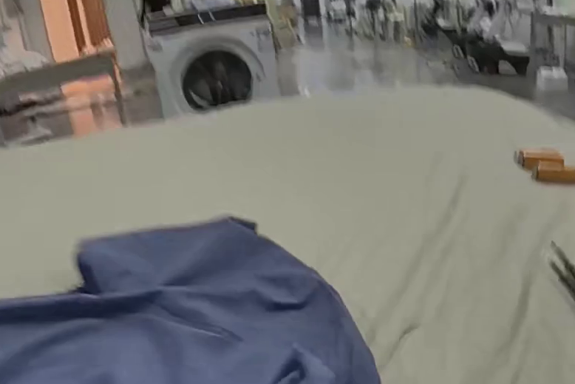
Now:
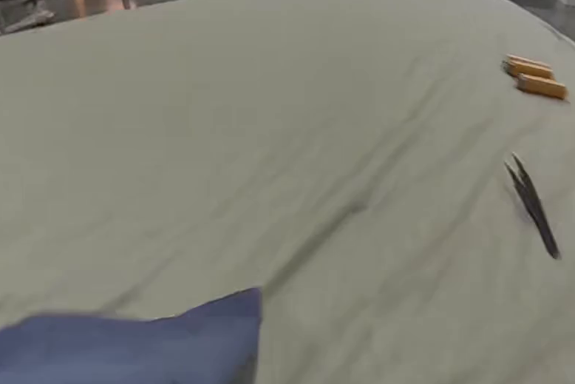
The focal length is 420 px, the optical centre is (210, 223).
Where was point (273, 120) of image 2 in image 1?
[304, 237]
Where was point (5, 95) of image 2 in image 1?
[8, 209]
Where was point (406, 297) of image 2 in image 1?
out of view
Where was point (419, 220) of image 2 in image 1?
[478, 330]
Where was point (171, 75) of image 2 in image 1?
[186, 192]
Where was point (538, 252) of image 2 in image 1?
out of view
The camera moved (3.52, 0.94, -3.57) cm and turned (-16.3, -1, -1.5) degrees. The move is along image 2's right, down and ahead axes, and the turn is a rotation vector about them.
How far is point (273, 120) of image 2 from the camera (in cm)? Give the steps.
In image 1: (304, 237)
Lens distortion: small
Without the rotation = (304, 237) rotated by (16.3, 1, 1.5) degrees = (316, 118)
Disparity in x = 316 - 273 = 43 px
Pixels from centre = 316 - 210 = 106 px
Depth = (focal length × move right - pixels from centre × move ahead) / disparity = (420 × 3.52 - 106 × (-3.57)) / 43 = (1478.4 - (-378.42)) / 43 = 1856.82 / 43 = 43.2 cm
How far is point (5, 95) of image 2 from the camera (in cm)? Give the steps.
In image 1: (8, 209)
Lens distortion: too large to triangulate
Depth by eye ≈ 64.7 cm
